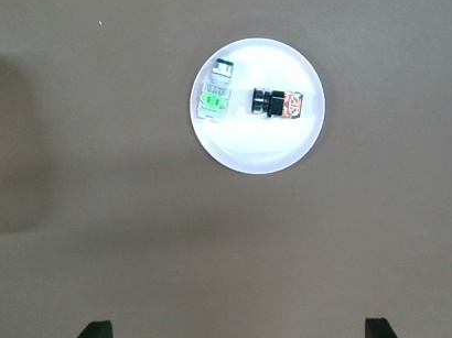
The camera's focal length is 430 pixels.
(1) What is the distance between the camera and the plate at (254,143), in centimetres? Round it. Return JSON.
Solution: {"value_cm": 61}
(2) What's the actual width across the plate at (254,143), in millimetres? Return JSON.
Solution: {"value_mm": 184}
